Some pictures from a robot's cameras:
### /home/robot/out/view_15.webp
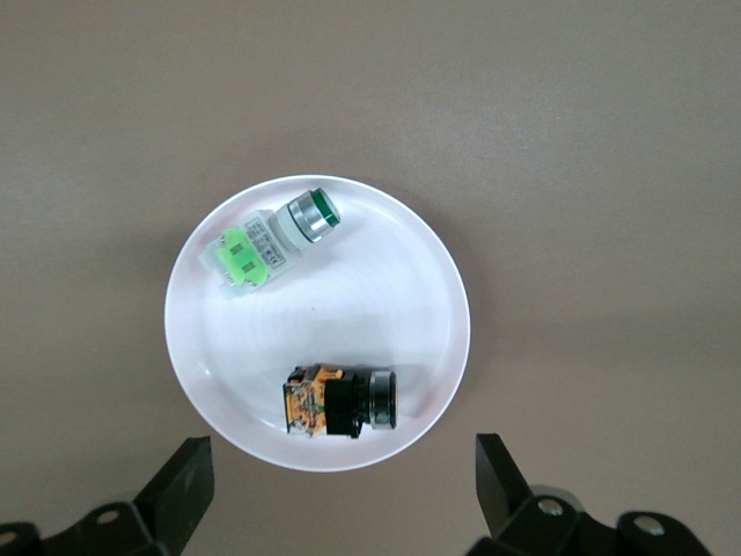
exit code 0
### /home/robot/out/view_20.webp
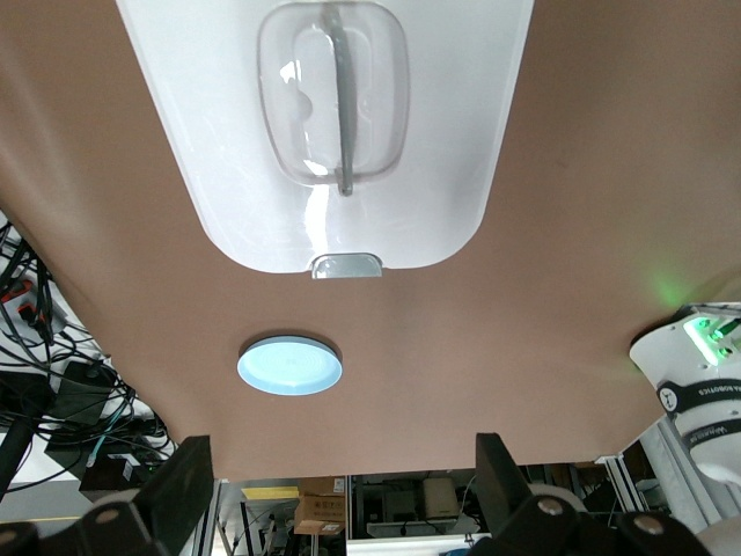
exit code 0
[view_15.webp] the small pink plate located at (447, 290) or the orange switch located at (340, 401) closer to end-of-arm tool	the orange switch
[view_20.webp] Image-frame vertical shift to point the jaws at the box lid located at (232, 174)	up
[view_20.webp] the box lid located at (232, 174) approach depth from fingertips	7.4 inches
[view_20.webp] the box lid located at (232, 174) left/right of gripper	left
